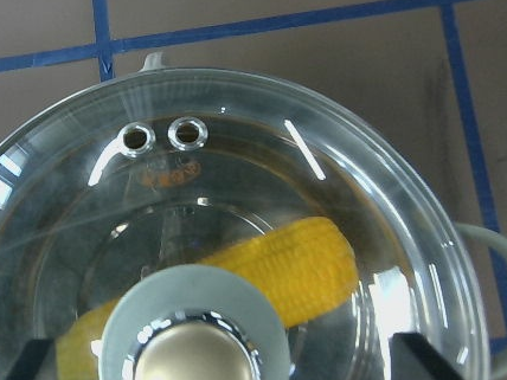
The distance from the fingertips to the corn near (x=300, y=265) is 0.119 m.
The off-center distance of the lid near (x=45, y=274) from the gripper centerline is 0.083 m left.
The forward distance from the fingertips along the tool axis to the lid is 0.131 m.
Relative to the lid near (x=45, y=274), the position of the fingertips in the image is lower.
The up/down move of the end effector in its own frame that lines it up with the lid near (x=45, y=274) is 0.023 m down.
